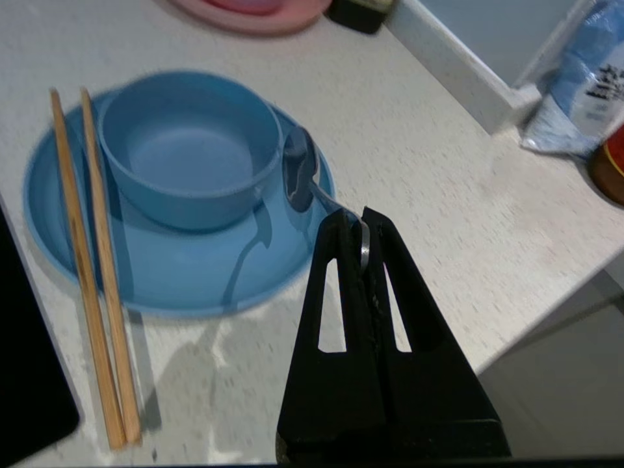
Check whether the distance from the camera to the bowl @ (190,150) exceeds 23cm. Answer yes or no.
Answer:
Yes
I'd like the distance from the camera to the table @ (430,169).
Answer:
38.0cm
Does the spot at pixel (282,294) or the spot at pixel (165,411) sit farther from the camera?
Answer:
The spot at pixel (282,294)
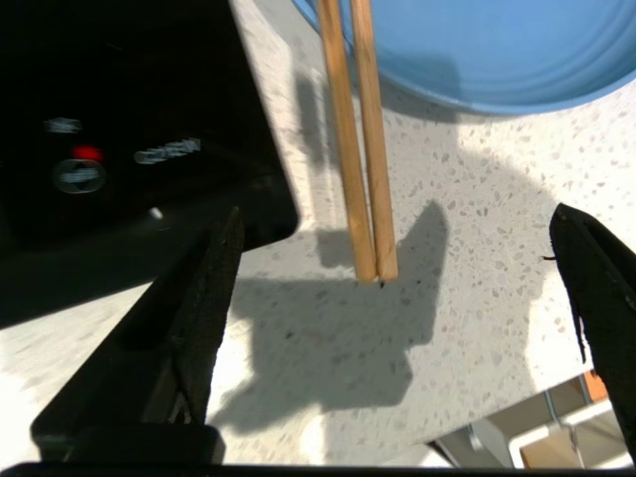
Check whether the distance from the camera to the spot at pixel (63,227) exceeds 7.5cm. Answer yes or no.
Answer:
Yes
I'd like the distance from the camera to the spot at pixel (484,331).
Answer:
17.6cm
